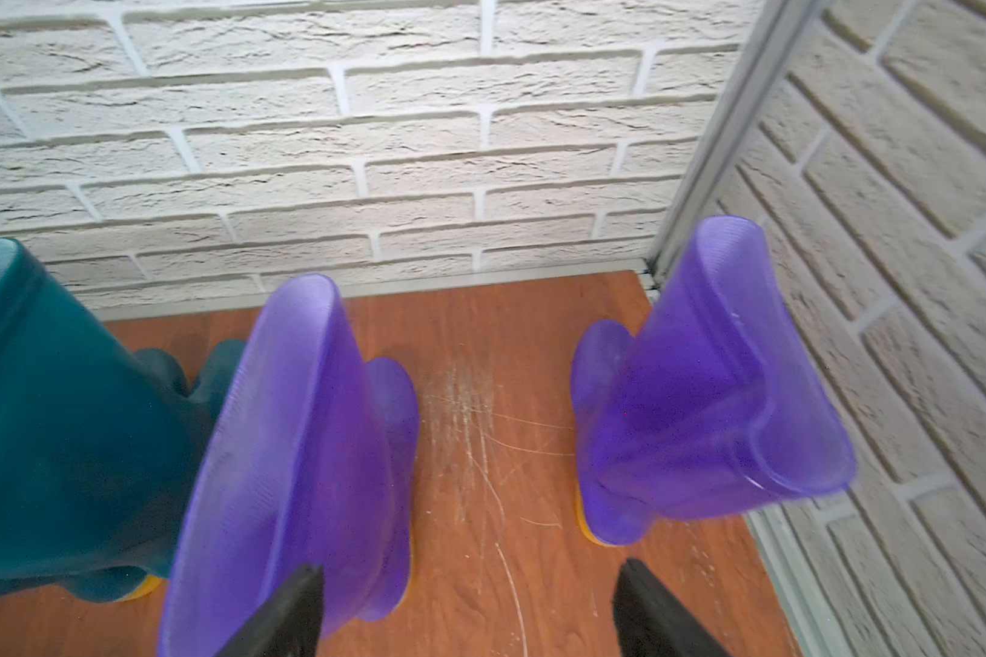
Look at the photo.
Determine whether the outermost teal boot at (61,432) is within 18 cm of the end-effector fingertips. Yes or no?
No
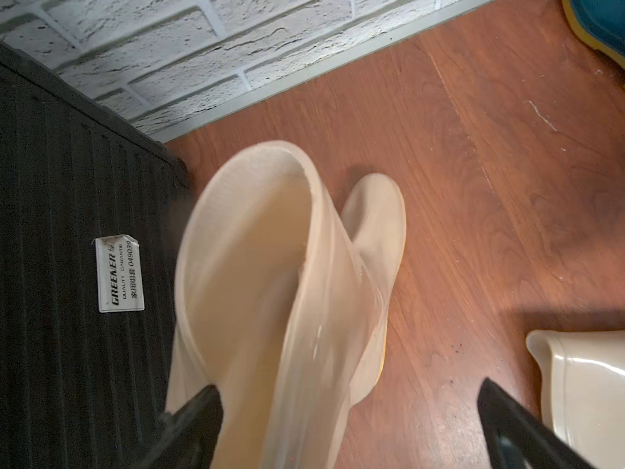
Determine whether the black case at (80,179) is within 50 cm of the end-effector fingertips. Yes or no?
Yes
